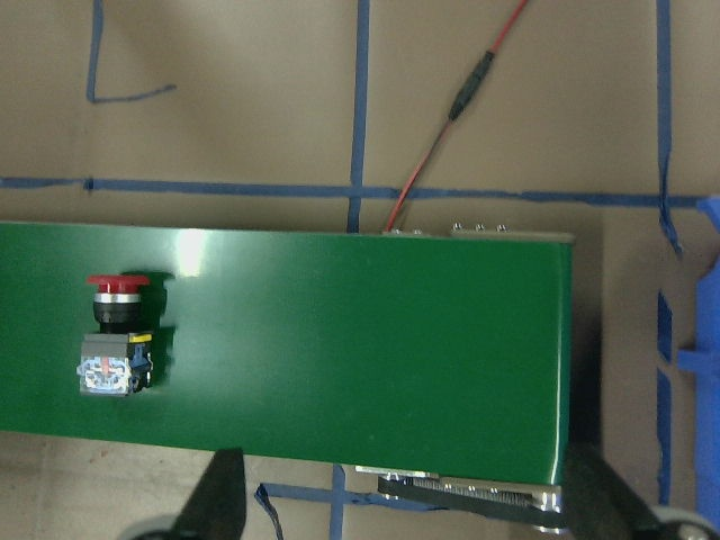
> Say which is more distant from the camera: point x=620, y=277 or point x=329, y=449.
point x=620, y=277
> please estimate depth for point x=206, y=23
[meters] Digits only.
0.456
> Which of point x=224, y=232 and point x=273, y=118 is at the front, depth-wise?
point x=224, y=232
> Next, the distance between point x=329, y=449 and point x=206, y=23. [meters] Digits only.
0.370
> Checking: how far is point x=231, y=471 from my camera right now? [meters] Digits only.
0.132
